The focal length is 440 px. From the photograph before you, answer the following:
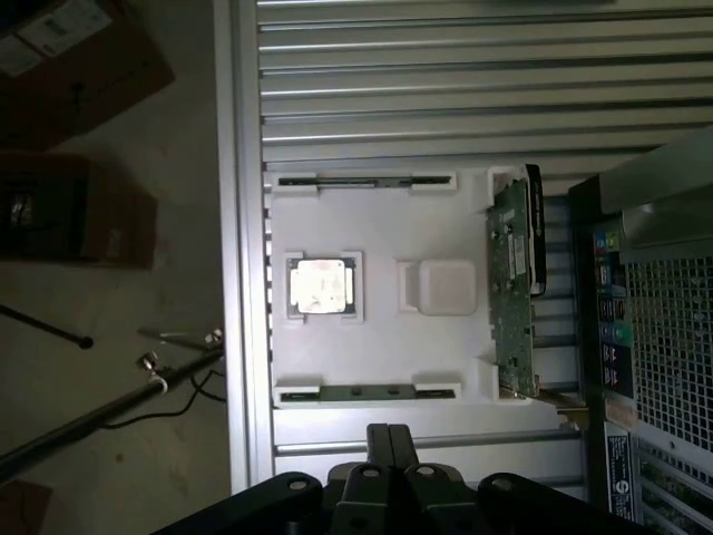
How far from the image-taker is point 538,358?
0.37 metres

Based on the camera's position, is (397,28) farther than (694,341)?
Yes

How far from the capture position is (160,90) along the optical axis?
1.25 m

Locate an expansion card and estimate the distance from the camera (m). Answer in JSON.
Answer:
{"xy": [513, 268], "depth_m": 0.309}

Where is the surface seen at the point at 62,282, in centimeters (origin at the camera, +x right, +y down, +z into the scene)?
(-83.7, 2.8, 124.1)

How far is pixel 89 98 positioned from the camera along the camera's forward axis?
114.7 cm

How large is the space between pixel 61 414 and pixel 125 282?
1.346 feet

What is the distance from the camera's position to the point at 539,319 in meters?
0.37

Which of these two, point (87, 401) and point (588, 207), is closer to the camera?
point (588, 207)

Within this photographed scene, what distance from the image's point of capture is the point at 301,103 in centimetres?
37.6

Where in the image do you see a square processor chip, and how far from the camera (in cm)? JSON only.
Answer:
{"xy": [323, 285], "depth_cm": 34.8}

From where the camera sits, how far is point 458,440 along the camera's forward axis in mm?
365

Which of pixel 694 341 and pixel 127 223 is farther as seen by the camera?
pixel 127 223

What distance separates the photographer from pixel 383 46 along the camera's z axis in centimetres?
37.9

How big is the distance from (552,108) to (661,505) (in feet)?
1.05

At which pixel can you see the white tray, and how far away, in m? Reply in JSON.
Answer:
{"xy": [379, 333], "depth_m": 0.359}

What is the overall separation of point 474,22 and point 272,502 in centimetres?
41.0

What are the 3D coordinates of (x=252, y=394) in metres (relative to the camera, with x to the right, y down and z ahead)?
(-0.086, 0.102, 0.367)

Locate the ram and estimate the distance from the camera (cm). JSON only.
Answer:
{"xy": [368, 394], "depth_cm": 34.4}

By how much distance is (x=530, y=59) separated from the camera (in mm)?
378

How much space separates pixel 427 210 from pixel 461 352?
12.1 cm
